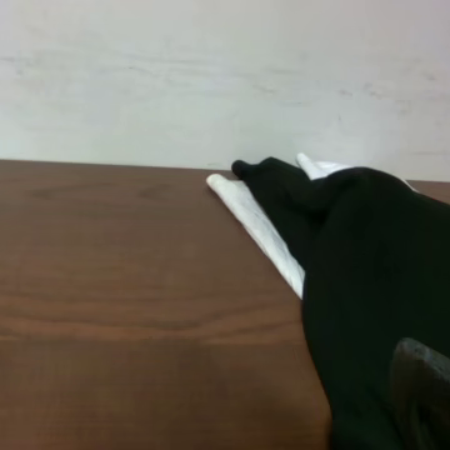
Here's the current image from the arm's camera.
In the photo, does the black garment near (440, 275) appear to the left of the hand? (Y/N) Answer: N.
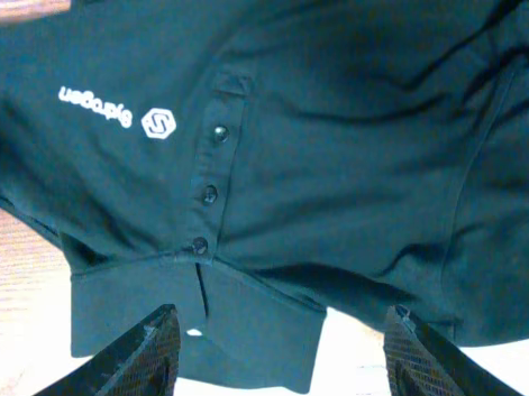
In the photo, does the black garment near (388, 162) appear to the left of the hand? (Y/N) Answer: N.
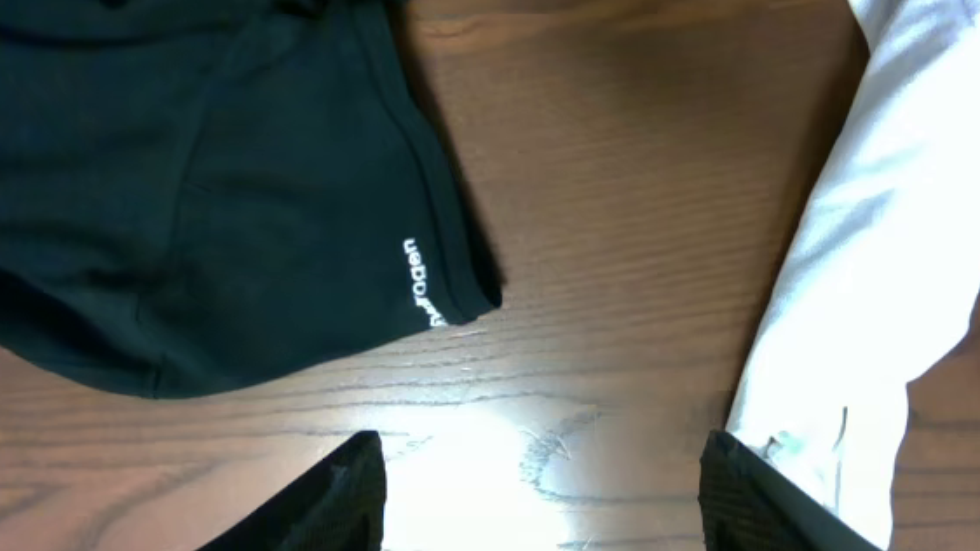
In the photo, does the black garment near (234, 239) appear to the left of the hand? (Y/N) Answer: Y.
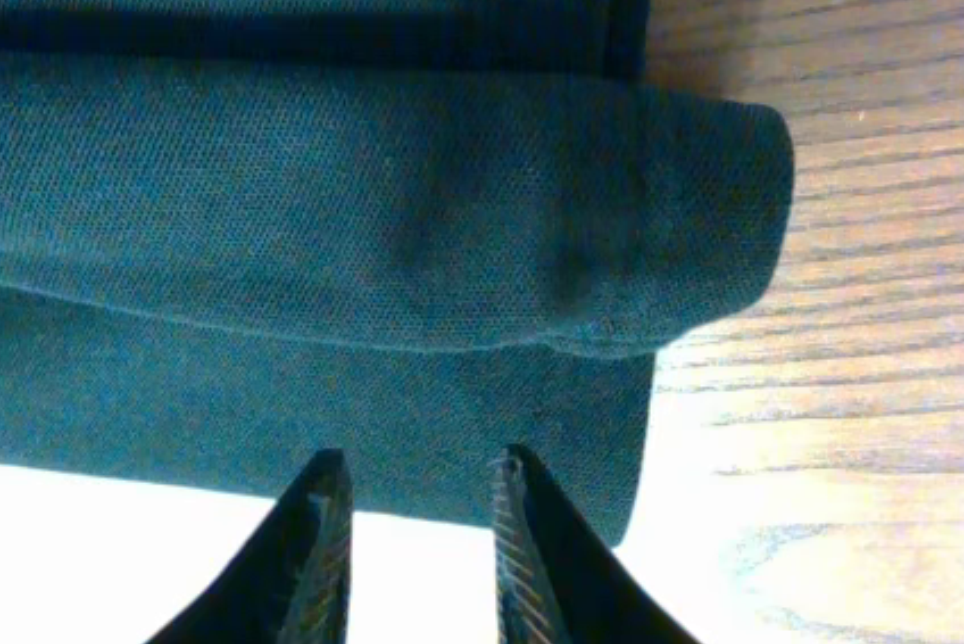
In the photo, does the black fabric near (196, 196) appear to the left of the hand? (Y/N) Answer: Y.
